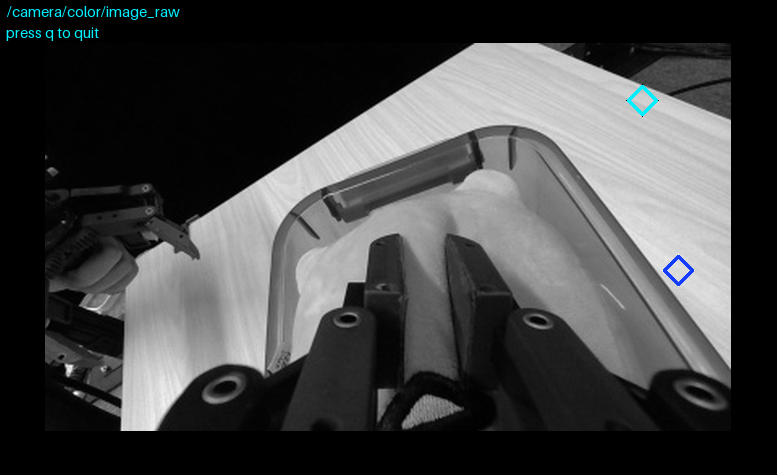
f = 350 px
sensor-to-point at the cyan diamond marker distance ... 13.4 in
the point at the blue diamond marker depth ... 9.7 in
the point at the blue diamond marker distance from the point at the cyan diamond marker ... 7.4 in
